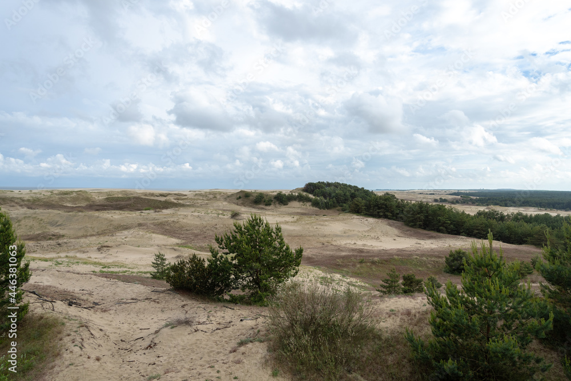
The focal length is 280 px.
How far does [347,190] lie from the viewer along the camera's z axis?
70938 millimetres

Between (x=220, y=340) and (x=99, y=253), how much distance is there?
21078 millimetres

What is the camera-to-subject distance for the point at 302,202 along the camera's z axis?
216 feet

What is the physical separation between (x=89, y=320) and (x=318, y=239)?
27.5 meters

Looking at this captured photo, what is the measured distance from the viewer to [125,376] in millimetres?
7094

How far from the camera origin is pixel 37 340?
7883mm

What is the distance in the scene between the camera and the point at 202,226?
37.8 meters

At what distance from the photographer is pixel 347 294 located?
8.09 metres

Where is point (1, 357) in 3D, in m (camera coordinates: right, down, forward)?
(-7.25, 4.26, 7.13)

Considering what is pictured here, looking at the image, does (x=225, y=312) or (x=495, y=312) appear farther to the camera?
(x=225, y=312)

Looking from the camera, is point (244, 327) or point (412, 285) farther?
point (412, 285)

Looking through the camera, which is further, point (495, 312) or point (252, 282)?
point (252, 282)

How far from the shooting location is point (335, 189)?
7262cm

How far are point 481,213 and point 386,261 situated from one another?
34.6 meters

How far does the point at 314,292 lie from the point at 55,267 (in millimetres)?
17179

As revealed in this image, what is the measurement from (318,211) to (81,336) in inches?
2104

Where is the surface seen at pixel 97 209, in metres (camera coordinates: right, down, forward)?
(-34.56, 3.52, 51.50)

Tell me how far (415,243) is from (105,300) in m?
33.4

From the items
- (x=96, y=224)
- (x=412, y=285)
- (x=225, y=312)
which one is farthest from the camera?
(x=96, y=224)

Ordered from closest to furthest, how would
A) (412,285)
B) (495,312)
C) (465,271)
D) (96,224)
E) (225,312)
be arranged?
(495,312), (465,271), (225,312), (412,285), (96,224)

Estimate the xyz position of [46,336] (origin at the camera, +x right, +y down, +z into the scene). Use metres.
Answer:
(-6.90, 4.21, 8.07)

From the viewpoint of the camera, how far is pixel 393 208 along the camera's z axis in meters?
47.5

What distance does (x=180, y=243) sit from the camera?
1174 inches
